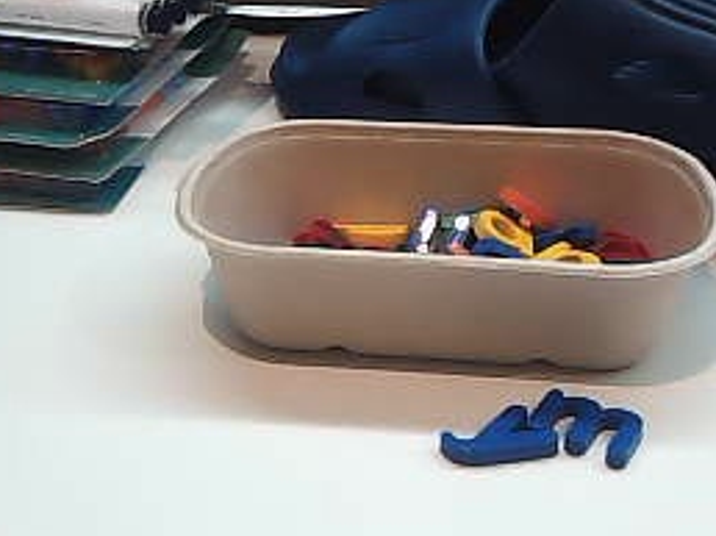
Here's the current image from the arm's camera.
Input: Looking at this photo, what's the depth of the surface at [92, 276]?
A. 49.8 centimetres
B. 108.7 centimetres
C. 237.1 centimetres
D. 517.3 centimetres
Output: A. 49.8 centimetres
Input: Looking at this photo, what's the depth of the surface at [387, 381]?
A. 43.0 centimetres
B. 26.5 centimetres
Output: A. 43.0 centimetres
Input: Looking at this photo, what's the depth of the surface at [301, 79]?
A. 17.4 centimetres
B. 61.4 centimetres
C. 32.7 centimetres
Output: B. 61.4 centimetres
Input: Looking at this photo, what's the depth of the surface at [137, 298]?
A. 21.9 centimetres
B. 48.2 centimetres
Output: B. 48.2 centimetres
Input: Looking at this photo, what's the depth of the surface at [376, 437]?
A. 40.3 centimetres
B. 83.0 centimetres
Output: A. 40.3 centimetres
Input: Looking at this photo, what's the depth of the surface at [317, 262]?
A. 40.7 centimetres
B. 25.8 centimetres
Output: A. 40.7 centimetres
